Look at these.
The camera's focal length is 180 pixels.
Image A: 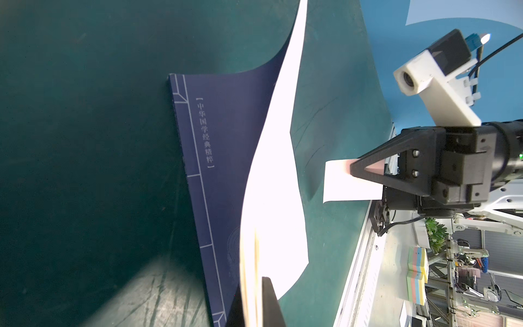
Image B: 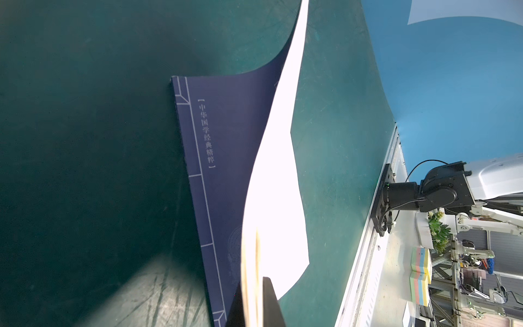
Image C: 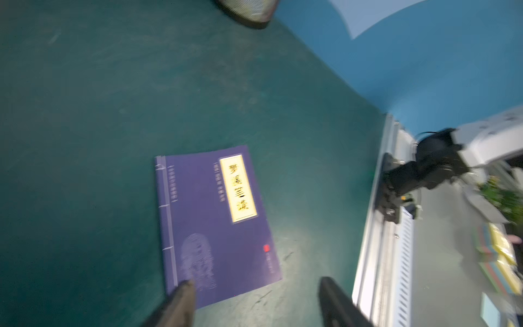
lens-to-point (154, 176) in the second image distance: 12 cm
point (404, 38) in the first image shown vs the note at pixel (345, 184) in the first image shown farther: Point (404, 38) in the first image shown
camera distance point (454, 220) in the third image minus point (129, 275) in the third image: 30 cm
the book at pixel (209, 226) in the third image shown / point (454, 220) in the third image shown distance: 65 cm
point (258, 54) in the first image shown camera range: 18 cm
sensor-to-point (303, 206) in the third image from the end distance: 22 cm
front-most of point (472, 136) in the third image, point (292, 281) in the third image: Point (292, 281) in the third image
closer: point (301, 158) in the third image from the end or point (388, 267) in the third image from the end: Point (301, 158) in the third image from the end
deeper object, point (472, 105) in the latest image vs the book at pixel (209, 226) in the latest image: Point (472, 105) in the latest image
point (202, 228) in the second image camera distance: 14 cm
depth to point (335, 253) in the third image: 30 cm
